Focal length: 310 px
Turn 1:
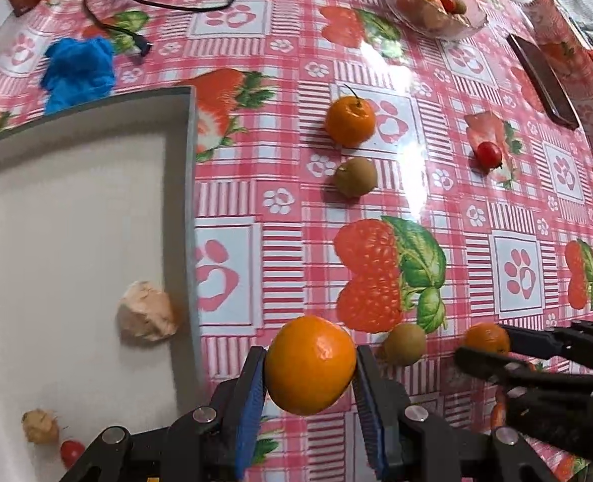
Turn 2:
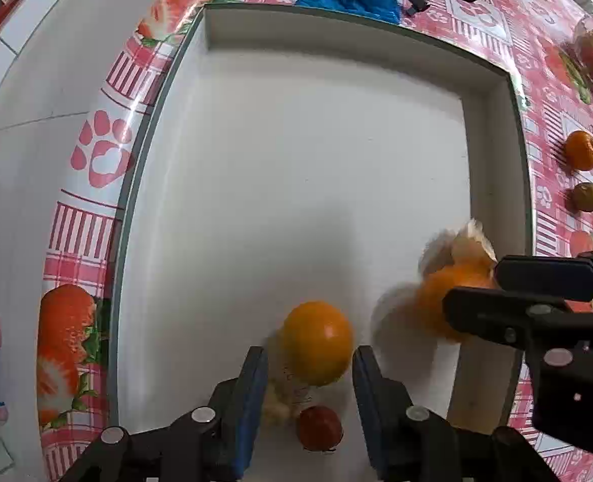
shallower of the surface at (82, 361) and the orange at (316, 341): The orange at (316, 341)
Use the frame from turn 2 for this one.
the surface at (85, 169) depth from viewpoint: 13.9 cm
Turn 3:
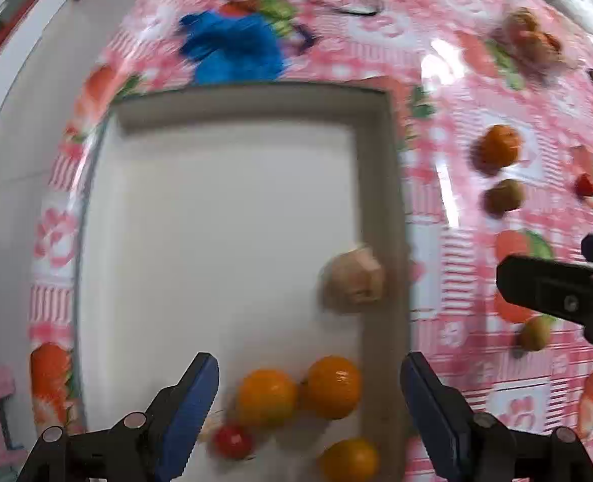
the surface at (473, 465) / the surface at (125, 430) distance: 9.2 cm
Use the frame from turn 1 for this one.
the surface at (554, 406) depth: 8.3 cm
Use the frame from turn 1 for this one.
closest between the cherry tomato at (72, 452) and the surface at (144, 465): The surface at (144, 465)
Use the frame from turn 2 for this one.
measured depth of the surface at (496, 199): 16.7 cm
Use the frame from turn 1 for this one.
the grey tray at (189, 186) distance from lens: 16.1 cm
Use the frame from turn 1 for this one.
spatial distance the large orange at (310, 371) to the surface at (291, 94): 20.0 cm
